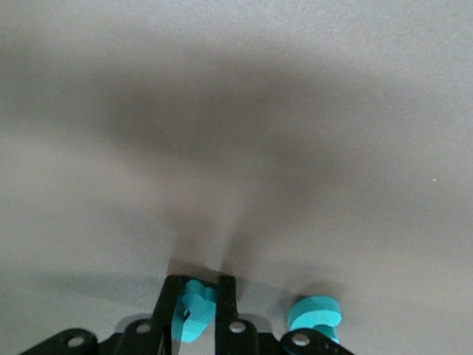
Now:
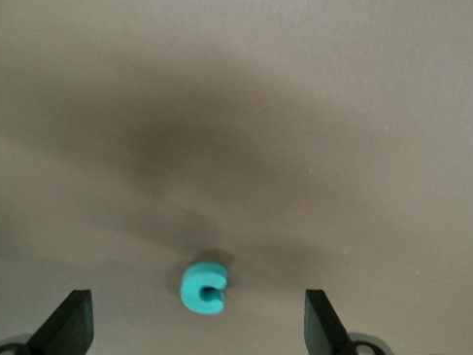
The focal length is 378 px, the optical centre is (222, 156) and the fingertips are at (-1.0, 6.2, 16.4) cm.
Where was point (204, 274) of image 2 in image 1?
[317, 312]
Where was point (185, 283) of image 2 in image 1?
[295, 322]
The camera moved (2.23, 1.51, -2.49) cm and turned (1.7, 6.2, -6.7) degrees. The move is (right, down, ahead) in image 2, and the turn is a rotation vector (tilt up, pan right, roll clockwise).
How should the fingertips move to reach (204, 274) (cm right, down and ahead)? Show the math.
Match in image 1: (317, 312)
Lens distortion: small
Without the rotation = (317, 312) rotated by (-1.7, -6.2, 6.7) degrees = (256, 330)
Parallax in y = 330 - 274 = 56 px
Pixels from centre = 330 - 156 = 174 px
Depth = (focal length · move down - pixels from centre · move ahead) / parallax = (378 · 1.51 - 174 · (-2.49)) / 56 = (570.78 - (-433.26)) / 56 = 1004.04 / 56 = 17.9 cm
Right of the camera = (x - centre x) · depth / focal length = (204 - 222) · 17.9 / 378 = -0.9 cm
Down from the camera = (y - centre y) · depth / focal length = (274 - 156) · 17.9 / 378 = 5.6 cm
From the fingertips = (right, down, depth) - fingertips = (-0.9, 5.6, 17.9) - (-1.0, 6.2, 16.4) = (0.1, -0.6, 1.5) cm
Would closing now pinch that exact spot? no
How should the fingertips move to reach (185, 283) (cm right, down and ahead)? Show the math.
Match in image 1: (295, 322)
Lens distortion: small
Without the rotation = (295, 322) rotated by (-1.7, -6.2, 6.7) degrees = (234, 338)
Parallax in y = 338 - 283 = 55 px
Pixels from centre = 338 - 156 = 182 px
Depth = (focal length · move down - pixels from centre · move ahead) / parallax = (378 · 1.51 - 182 · (-2.49)) / 55 = (570.78 - (-453.18)) / 55 = 1023.96 / 55 = 18.6 cm
Right of the camera = (x - centre x) · depth / focal length = (185 - 222) · 18.6 / 378 = -1.8 cm
Down from the camera = (y - centre y) · depth / focal length = (283 - 156) · 18.6 / 378 = 6.2 cm
From the fingertips = (right, down, depth) - fingertips = (-1.8, 6.2, 18.6) - (-1.0, 6.2, 16.4) = (-0.8, 0.0, 2.2) cm
Would closing now pinch that exact spot? no
